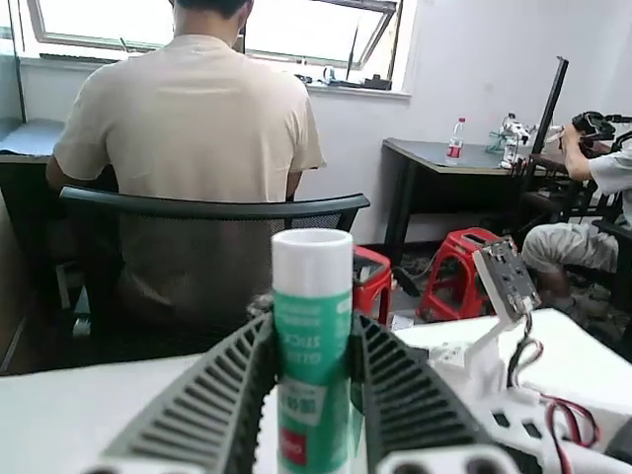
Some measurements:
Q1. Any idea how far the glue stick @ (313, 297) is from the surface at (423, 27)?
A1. 2.43 meters

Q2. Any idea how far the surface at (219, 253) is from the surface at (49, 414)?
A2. 0.36 meters

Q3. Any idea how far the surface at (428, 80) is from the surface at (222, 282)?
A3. 1.91 meters

